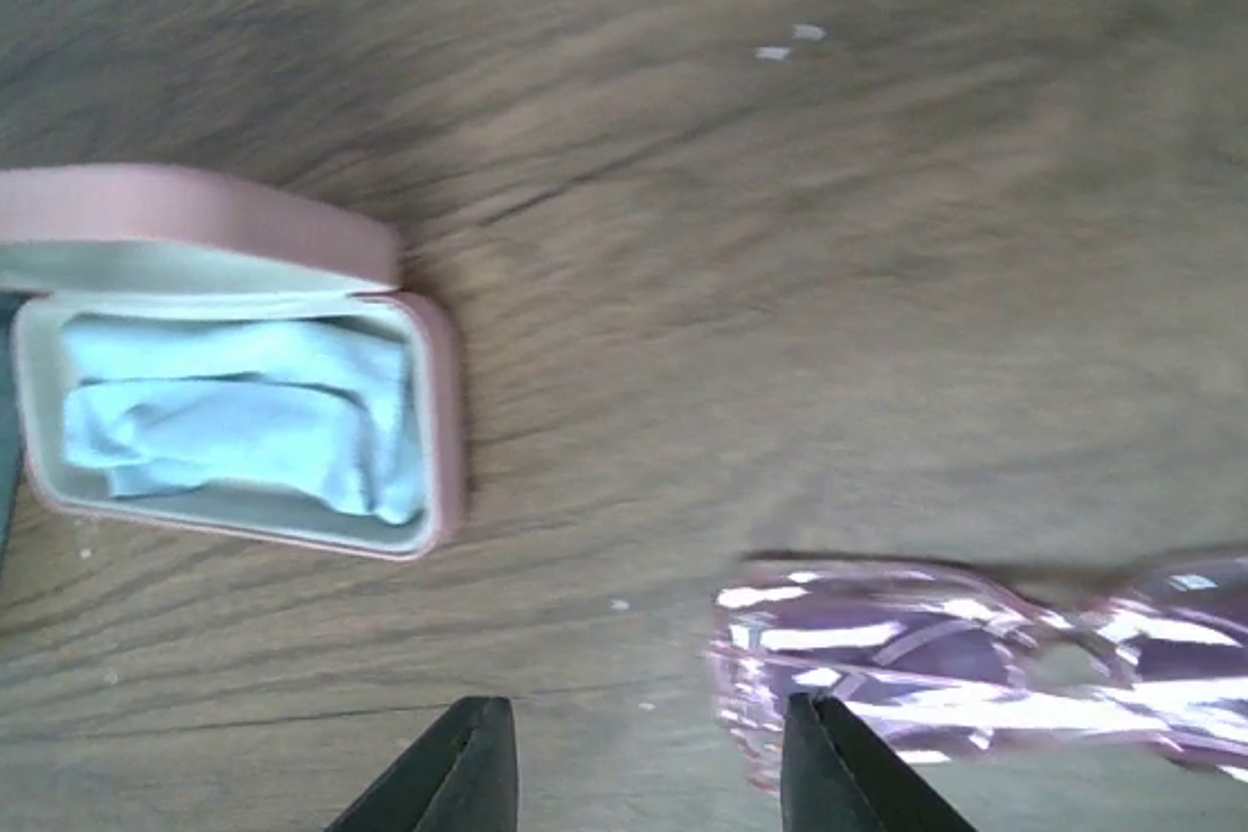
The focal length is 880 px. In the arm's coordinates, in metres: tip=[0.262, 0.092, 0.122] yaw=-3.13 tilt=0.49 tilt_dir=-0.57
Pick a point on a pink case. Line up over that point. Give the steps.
Pink case: pixel (151, 241)
Spot straight below the gripper: (850, 507)
Gap right in the picture: about -0.112 m
Gap up in the picture: about 0.056 m
Picture right, in the arm's axes = (cos(yaw), sin(yaw)) = (cos(-3.13), sin(-3.13)) = (-1.000, -0.012)
Picture up, in the arm's axes = (-sin(yaw), cos(yaw)) = (0.012, -1.000)
Move = gap right * picture right + gap up * picture up = -0.112 * (-1.000, -0.012) + 0.056 * (0.012, -1.000) = (0.113, -0.055) m
New position = tip + move = (0.262, 0.092) + (0.113, -0.055) = (0.375, 0.037) m
Length of the move = sqrt(0.113^2 + (-0.055)^2) = 0.126 m
Lined up before moving (within 0.02 m)? 0.126 >= 0.02, so no
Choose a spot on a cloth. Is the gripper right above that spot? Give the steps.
Cloth: pixel (286, 403)
Spot straight below the gripper: (850, 507)
Gap right in the picture: about -0.150 m
Gap up in the picture: about 0.016 m
Picture right, in the arm's axes = (cos(yaw), sin(yaw)) = (cos(-3.13), sin(-3.13)) = (-1.000, -0.012)
Picture up, in the arm's axes = (-sin(yaw), cos(yaw)) = (0.012, -1.000)
Move = gap right * picture right + gap up * picture up = -0.150 * (-1.000, -0.012) + 0.016 * (0.012, -1.000) = (0.150, -0.014) m
New position = tip + move = (0.262, 0.092) + (0.150, -0.014) = (0.412, 0.078) m
Length of the move = sqrt(0.150^2 + (-0.014)^2) = 0.151 m
Lined up (within 0.02 m)? 0.151 >= 0.02, so no
